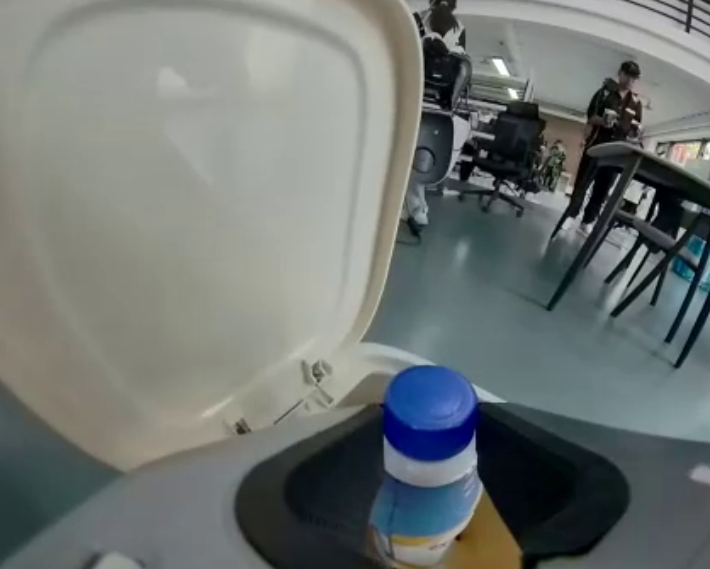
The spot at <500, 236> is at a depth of 1.6 m.
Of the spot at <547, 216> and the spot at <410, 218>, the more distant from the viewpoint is the spot at <547, 216>.
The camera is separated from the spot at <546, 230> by 1.8 m.
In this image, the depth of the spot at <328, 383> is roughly 0.2 m.
